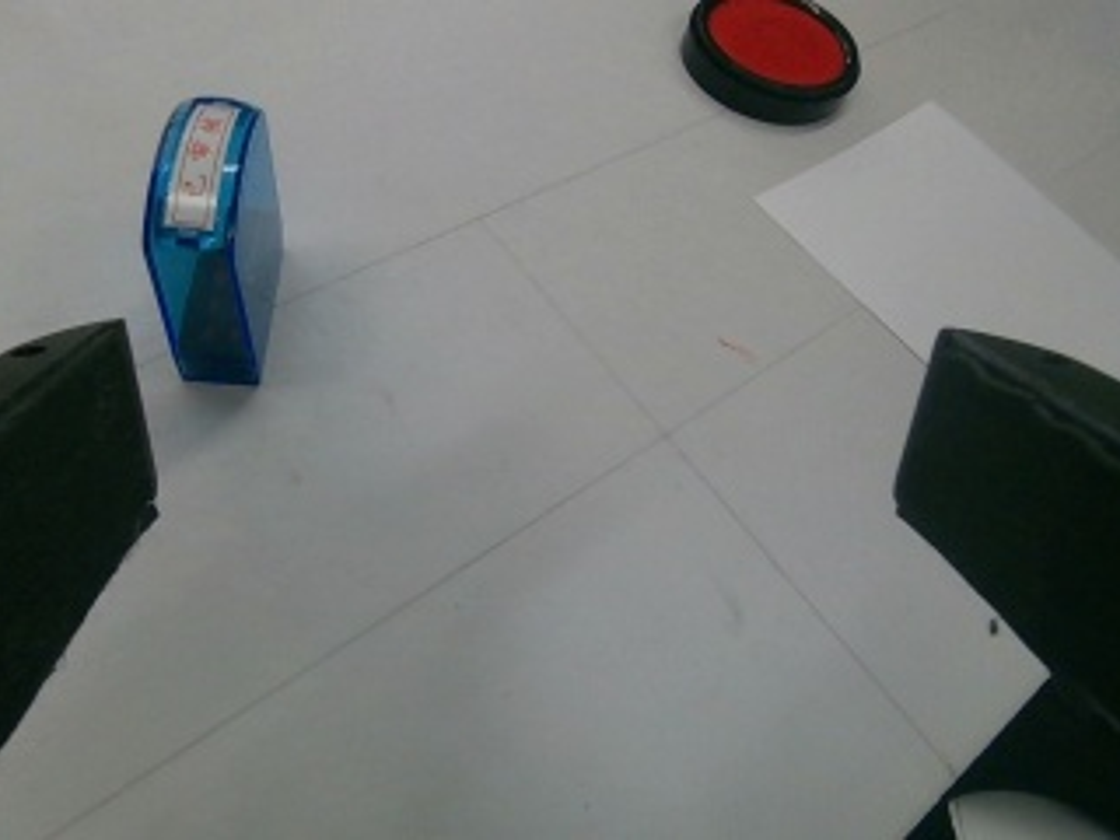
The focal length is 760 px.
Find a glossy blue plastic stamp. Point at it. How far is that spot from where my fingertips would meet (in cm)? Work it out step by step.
Where the fingertips would meet: pixel (505, 387), depth ≈ 10.8 cm
Glossy blue plastic stamp: pixel (211, 222), depth ≈ 16.0 cm
Ahead = object depth − fingertip depth = 16.0 − 10.8 = 5.2 cm
Right of the fingertips ≈ -6.0 cm
Down from the fingertips ≈ -3.7 cm
Distance = √(ahead² + right² + down²) = √(5.2² + (-6.0)² + (-3.7)²) = 8.8 cm
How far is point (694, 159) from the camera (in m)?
0.273
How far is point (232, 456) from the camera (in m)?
0.193
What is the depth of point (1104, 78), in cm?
33.6
